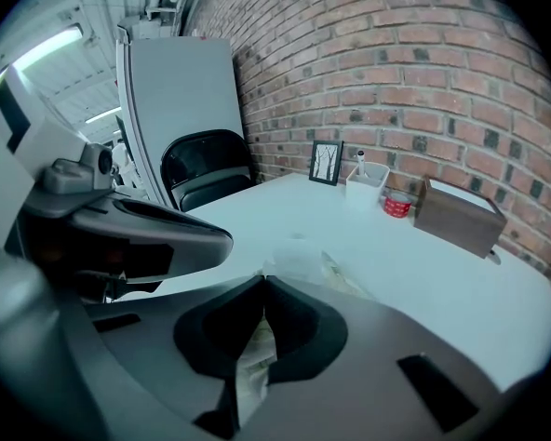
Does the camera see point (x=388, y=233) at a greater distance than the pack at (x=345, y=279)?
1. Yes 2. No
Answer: 1
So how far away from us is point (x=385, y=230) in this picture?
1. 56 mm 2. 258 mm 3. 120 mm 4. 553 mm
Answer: 2
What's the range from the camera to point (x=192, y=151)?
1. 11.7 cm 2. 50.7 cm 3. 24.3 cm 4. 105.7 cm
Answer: 2
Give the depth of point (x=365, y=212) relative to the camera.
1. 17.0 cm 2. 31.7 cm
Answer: 2
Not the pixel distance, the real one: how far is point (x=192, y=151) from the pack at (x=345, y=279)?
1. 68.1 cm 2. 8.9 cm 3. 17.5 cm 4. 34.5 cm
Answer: 1
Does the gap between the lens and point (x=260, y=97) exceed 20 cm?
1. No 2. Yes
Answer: 2
